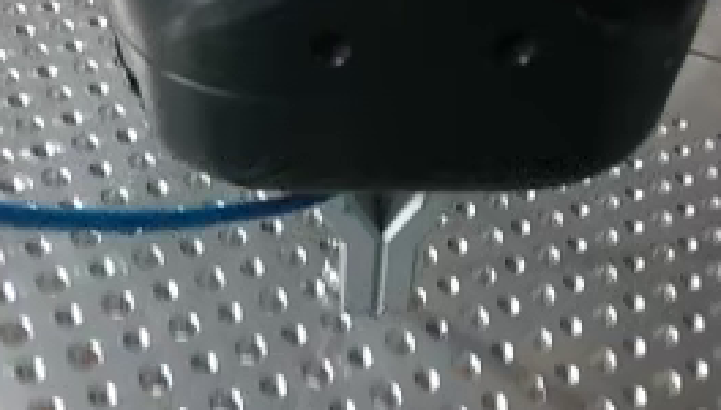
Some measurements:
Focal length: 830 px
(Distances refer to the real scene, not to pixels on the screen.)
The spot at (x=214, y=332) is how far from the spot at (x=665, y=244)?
170 mm.
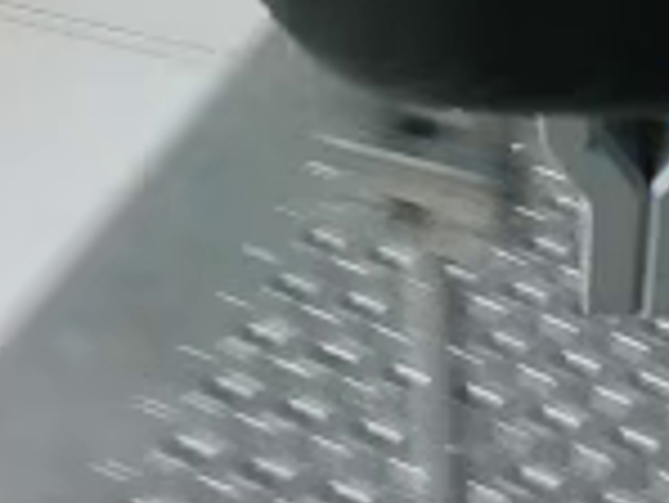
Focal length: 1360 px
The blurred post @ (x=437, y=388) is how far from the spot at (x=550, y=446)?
78 mm.
